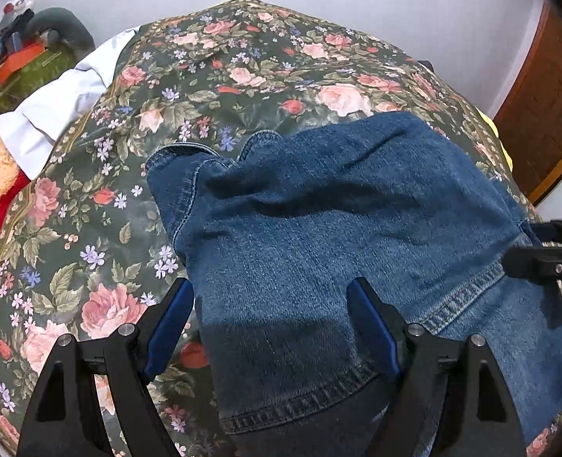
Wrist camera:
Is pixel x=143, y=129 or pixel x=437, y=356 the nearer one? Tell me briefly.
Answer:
Of pixel x=437, y=356 and pixel x=143, y=129, the one nearer the lens is pixel x=437, y=356.
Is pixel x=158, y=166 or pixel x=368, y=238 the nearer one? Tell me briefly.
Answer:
Of pixel x=368, y=238 and pixel x=158, y=166, the one nearer the lens is pixel x=368, y=238.
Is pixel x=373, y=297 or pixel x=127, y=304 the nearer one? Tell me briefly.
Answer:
Of pixel x=127, y=304 and pixel x=373, y=297, the one nearer the lens is pixel x=373, y=297.
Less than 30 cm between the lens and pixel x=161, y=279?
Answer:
yes
